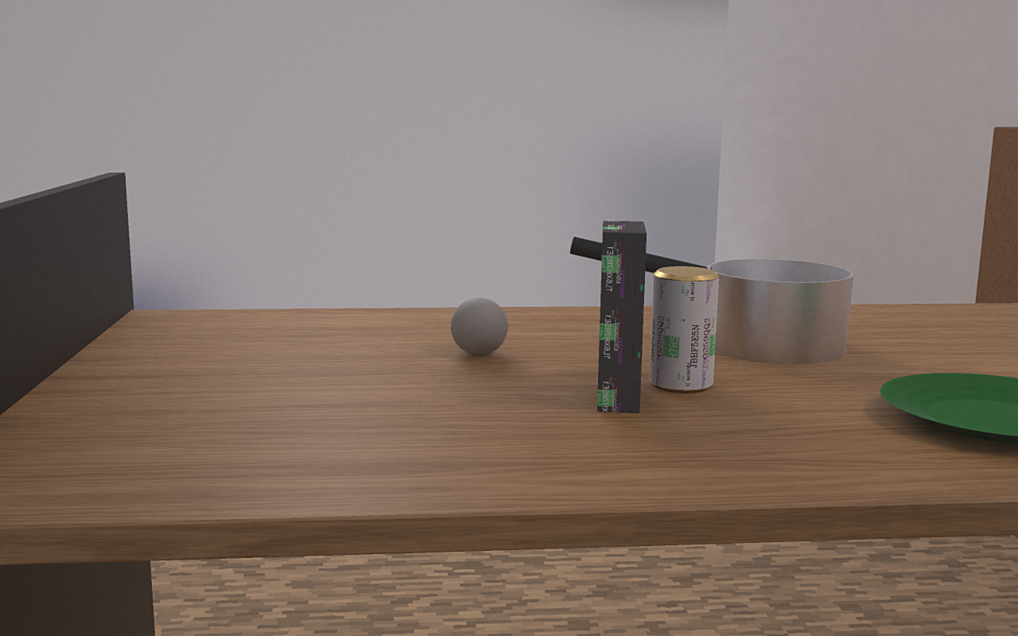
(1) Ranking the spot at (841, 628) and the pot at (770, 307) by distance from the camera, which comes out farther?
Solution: spot at (841, 628)
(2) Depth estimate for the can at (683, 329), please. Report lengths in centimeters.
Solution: 105.8
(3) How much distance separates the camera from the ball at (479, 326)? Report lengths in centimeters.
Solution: 118.5
